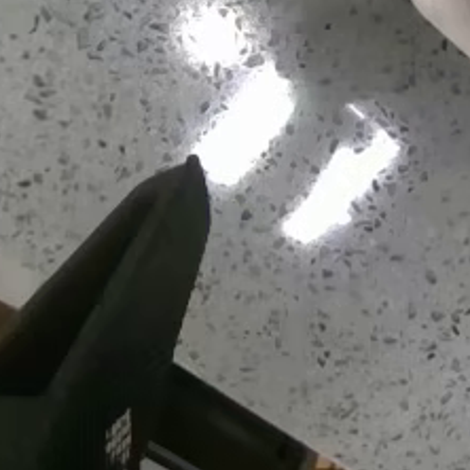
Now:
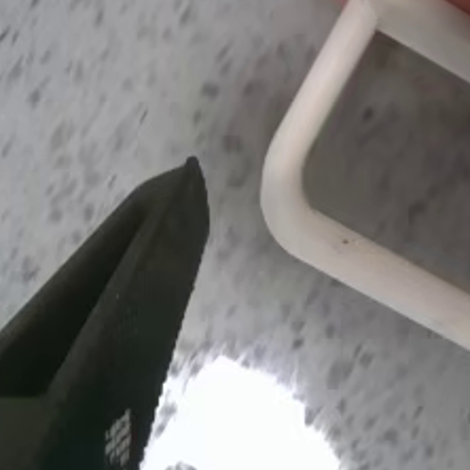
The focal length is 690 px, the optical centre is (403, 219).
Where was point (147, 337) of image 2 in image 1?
on the gripper
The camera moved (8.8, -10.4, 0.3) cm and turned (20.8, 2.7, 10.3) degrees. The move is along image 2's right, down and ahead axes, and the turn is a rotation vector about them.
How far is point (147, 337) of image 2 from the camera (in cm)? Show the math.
Same point in image 1: it moves with the camera, so can't triangulate
Depth ≈ 10.1 cm
